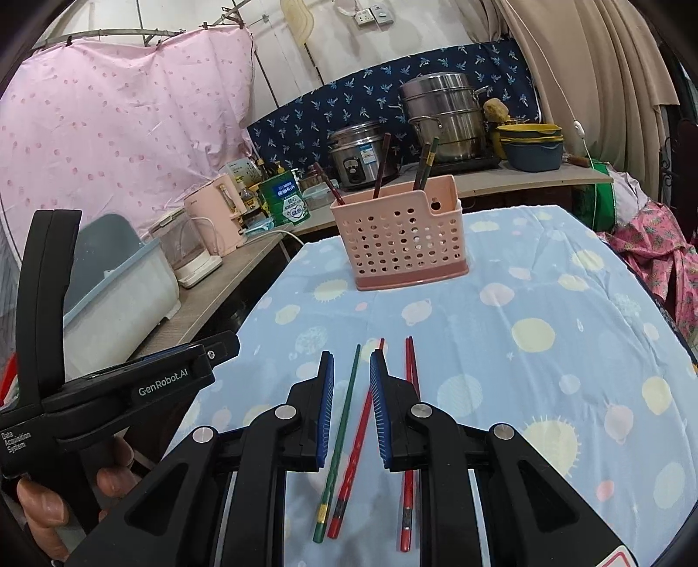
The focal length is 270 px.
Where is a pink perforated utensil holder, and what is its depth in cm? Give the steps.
Location: (401, 239)
Edges: (344, 246), (462, 223)
Size in the image = sqrt((462 - 344)**2 + (246 - 223)**2) = 120 px
Real size ~ 17.7 cm
Depth = focal length * real size / size in the image = 270 * 17.7 / 120 = 39.8 cm
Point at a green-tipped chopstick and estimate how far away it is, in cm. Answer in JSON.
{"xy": [323, 510], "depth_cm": 17.3}
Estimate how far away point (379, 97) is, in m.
0.982
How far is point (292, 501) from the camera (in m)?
0.189
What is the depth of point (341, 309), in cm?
40.8
